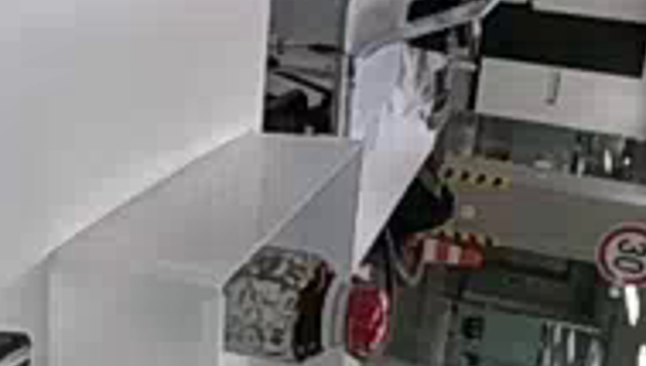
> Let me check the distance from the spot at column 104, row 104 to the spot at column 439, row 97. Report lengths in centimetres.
192.3cm
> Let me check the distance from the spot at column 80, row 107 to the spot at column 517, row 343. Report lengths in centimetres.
1226.2cm
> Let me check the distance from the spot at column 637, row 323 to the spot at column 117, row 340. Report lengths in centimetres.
985.1cm
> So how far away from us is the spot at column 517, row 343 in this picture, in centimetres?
1190.1cm
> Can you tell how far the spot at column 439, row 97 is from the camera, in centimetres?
223.2cm
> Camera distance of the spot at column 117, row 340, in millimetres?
358mm
